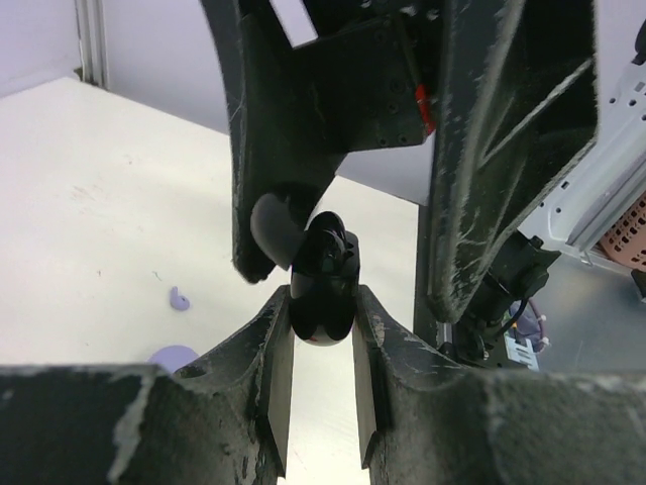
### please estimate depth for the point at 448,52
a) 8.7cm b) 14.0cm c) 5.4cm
a) 8.7cm

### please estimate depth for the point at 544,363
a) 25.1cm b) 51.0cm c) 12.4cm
b) 51.0cm

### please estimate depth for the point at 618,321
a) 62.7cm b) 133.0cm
a) 62.7cm

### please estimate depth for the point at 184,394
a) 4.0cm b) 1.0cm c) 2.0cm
a) 4.0cm

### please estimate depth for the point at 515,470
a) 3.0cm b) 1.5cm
a) 3.0cm

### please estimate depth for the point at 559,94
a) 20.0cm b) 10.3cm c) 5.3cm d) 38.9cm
b) 10.3cm

